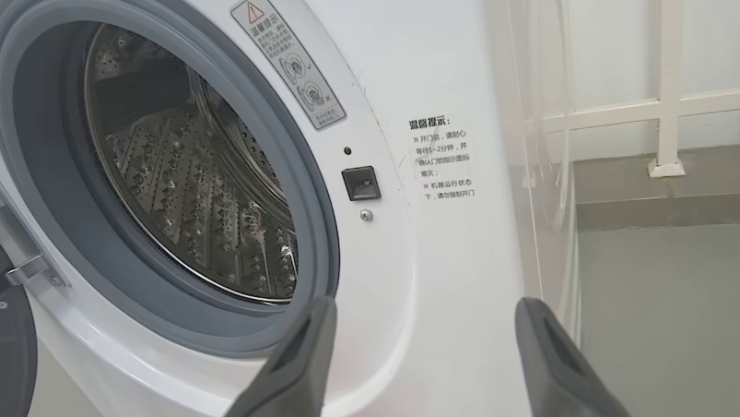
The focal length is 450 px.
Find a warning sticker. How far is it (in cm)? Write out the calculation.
Location: (258, 17)
Opposite edges: (245, 0), (336, 122)
Span in the image = √((336 - 245)² + (122 - 0)²) = 152 px
Actual span ≈ 8.2 cm
Depth = focal length · actual span / span in the image = 450 · 8.2 / 152 = 24.3 cm
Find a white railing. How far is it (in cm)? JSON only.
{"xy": [606, 116], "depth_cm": 91.8}
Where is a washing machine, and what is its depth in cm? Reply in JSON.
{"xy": [188, 110], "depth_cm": 65.6}
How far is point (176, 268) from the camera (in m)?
0.505
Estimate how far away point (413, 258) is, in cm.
28.7
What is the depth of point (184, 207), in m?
0.635
